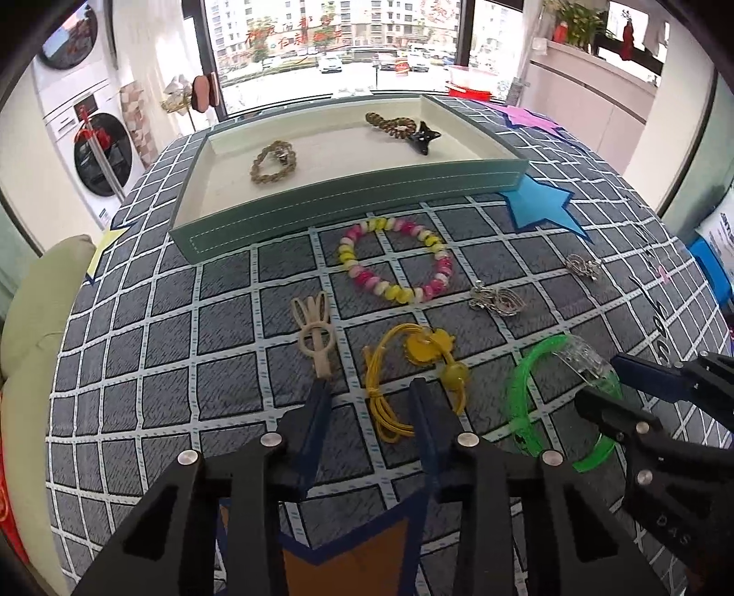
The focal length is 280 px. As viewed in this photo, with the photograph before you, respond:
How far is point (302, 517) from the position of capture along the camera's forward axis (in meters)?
0.096

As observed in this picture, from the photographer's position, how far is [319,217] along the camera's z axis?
7.19 inches

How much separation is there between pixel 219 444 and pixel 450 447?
0.345 feet

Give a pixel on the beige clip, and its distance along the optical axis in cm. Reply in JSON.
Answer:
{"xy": [314, 330], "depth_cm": 14.2}

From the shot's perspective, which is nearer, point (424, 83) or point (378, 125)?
point (378, 125)

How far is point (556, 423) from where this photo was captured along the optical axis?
0.114 metres

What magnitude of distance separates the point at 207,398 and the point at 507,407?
0.493 feet

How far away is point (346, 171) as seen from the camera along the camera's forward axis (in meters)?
0.224

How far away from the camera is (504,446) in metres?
0.111

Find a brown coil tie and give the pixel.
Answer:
[390,123]

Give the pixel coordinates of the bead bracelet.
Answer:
(396, 266)

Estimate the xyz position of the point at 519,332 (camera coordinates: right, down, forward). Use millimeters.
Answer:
(83, 11, 142)

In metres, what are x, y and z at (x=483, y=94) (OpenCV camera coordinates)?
(0.736, -1.426, 1.317)

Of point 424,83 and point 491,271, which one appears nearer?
point 491,271

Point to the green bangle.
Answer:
[547,395]

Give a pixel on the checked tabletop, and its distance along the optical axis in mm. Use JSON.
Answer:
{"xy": [151, 338], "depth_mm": 143}

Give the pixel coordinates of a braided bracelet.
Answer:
(273, 156)

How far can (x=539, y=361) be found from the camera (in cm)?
13.3

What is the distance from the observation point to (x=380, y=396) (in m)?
0.122

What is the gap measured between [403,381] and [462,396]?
2.9 centimetres

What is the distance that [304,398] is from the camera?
0.126 m

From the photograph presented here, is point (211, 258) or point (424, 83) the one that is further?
point (424, 83)
